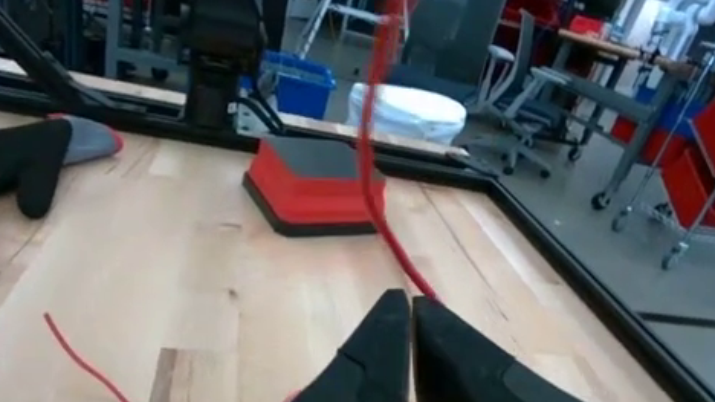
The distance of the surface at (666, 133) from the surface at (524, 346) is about 3.12 m.
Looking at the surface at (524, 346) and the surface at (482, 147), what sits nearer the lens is the surface at (524, 346).
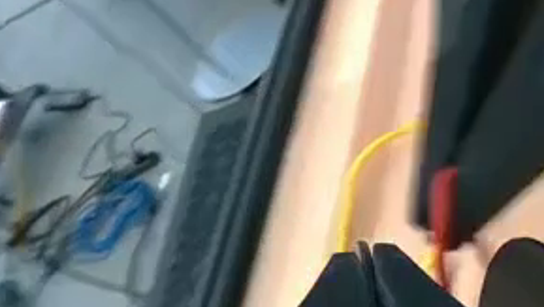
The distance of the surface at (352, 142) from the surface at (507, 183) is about 0.25 m.
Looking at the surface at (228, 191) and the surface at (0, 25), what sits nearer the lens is the surface at (228, 191).
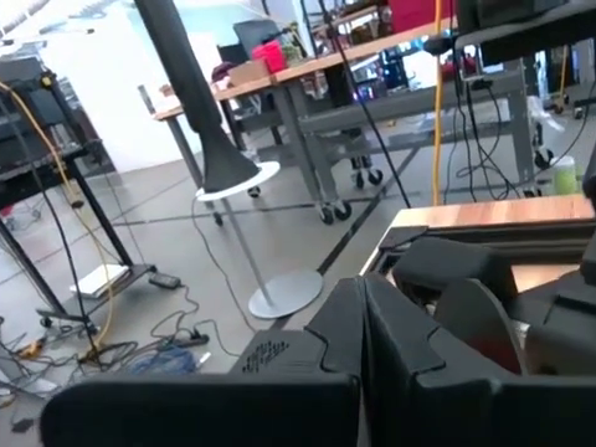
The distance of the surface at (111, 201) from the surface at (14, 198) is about 2.63 m.
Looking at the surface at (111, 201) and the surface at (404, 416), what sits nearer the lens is the surface at (404, 416).
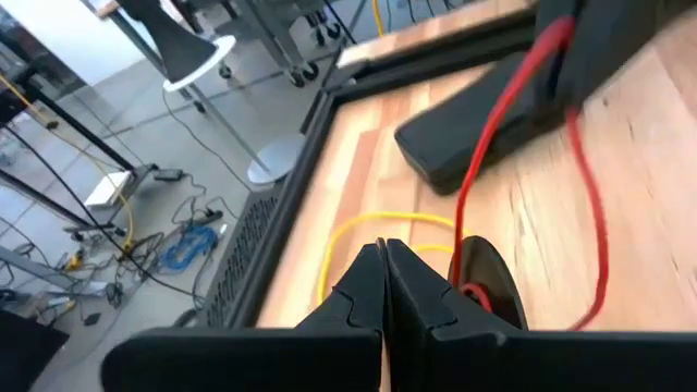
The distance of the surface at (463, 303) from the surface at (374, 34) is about 2.68 m.
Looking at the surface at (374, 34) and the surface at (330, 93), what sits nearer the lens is the surface at (330, 93).
